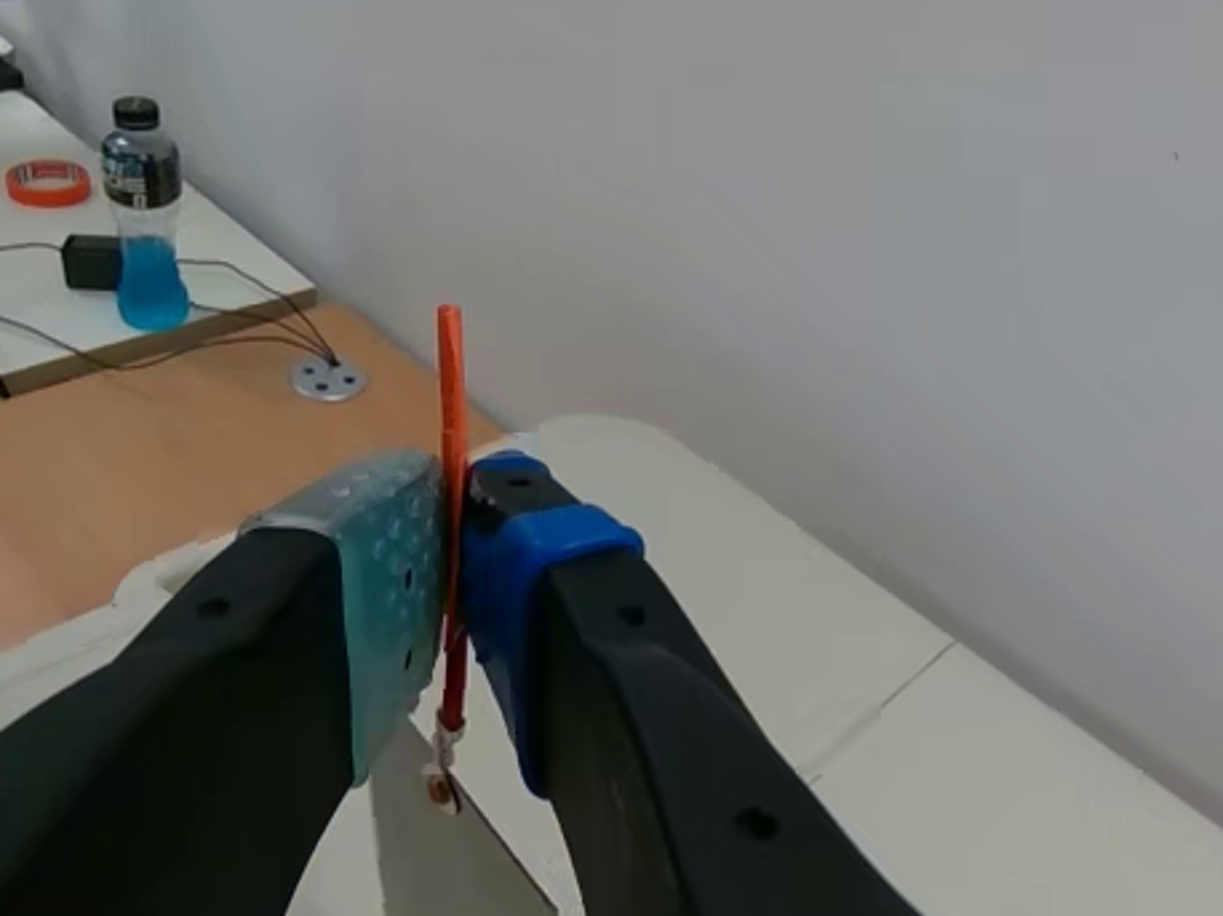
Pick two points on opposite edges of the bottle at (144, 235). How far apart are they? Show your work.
Actual size ≈ 22.7 cm
Opposite edges: (137, 96), (150, 328)
Size in the image = √((150 - 137)² + (328 - 96)²) = 232 px
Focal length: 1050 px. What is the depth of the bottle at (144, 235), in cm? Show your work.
Distance = focal length · actual size / size in the image = 1050 · 22.7 / 232 = 102.7 cm
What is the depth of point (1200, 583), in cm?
60.6
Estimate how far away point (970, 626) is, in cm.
73.3
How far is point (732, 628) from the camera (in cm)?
56.1
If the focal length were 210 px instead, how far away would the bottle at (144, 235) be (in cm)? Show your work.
Distance = focal length · actual size / size in the image = 210 · 22.7 / 232 = 20.5 cm
